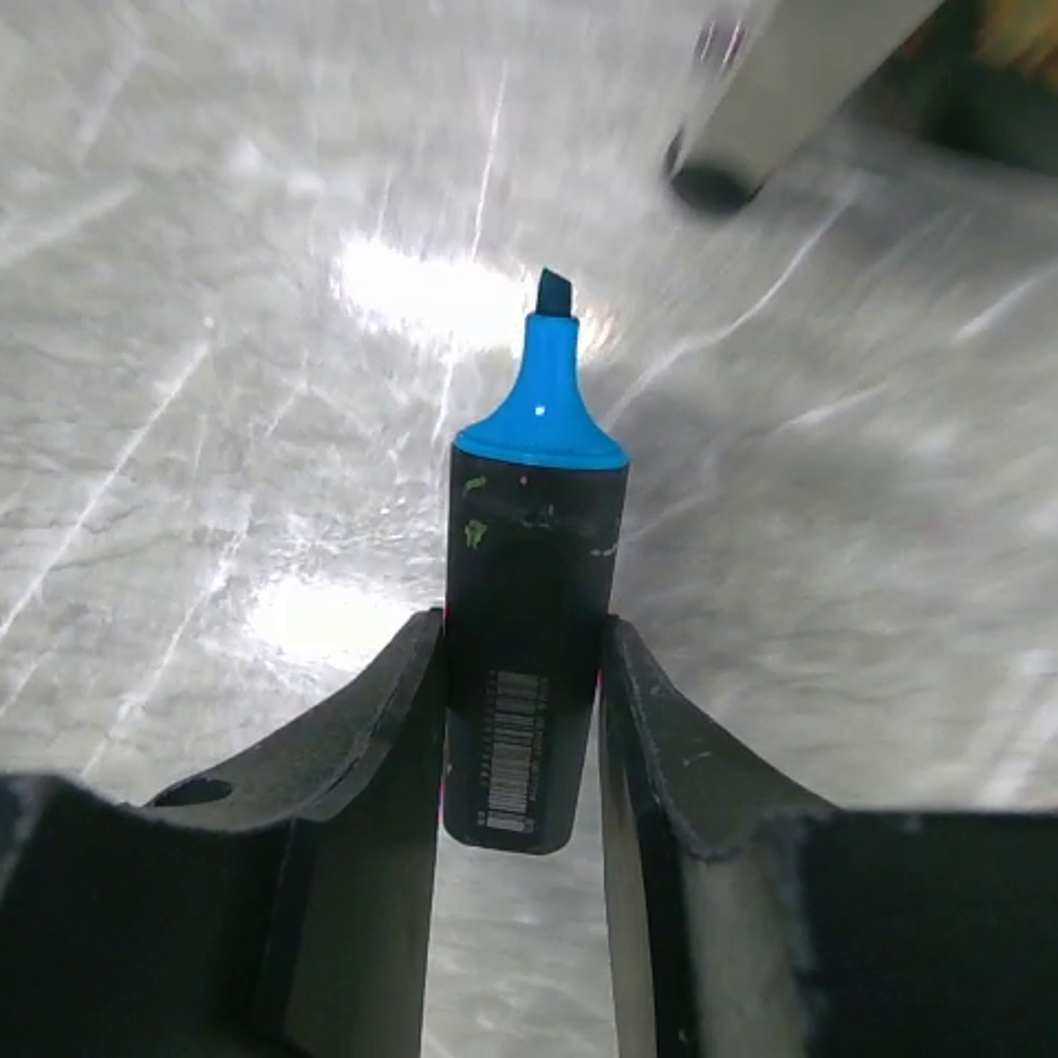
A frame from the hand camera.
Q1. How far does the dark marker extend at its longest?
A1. About 10 centimeters

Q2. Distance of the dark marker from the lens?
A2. About 14 centimeters

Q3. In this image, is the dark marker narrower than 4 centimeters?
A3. Yes

